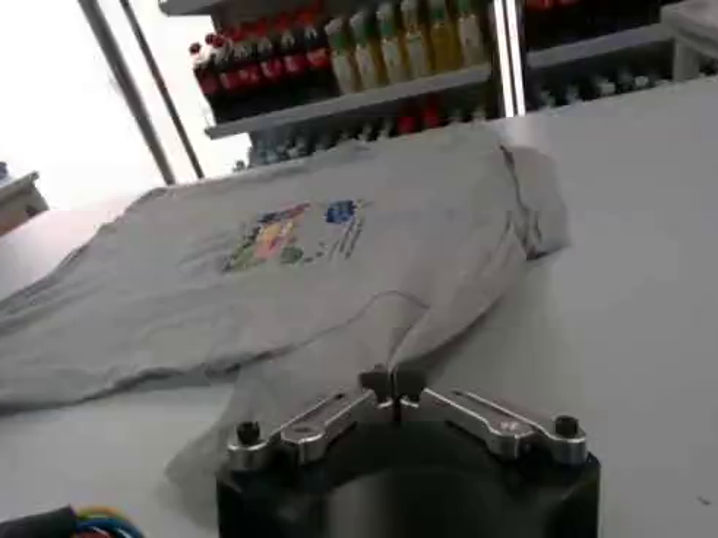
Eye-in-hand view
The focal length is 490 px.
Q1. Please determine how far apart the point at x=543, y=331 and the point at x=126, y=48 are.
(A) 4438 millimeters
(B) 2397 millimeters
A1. (B)

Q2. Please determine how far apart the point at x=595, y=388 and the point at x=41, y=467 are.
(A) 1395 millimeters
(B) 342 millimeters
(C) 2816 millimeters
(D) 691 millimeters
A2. (B)

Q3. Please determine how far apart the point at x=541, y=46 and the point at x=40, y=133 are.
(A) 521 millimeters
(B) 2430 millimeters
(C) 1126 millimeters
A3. (B)

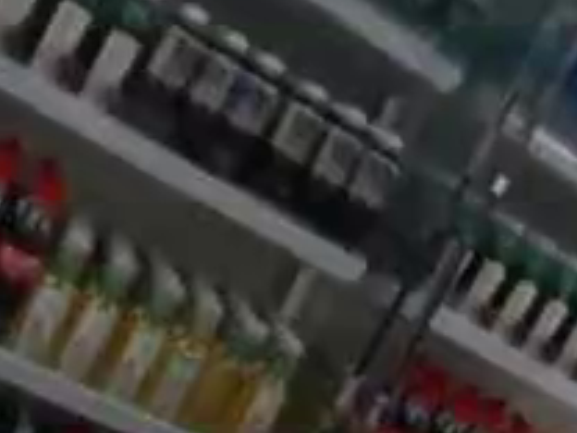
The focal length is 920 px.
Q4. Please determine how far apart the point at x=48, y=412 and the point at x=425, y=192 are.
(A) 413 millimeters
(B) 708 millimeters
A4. (B)

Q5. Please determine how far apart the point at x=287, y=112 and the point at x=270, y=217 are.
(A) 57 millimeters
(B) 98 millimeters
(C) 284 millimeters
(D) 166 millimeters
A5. (D)

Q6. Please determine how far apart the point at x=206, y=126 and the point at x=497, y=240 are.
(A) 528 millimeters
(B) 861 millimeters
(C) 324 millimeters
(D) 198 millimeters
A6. (A)

